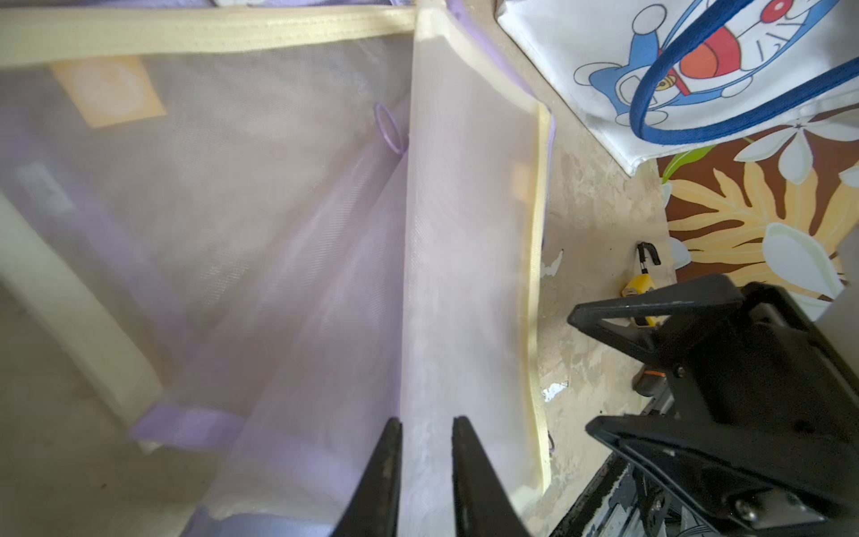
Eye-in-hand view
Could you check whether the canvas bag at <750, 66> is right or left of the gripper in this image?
right
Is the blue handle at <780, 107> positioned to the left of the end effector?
No
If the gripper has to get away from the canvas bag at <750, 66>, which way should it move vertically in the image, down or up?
down
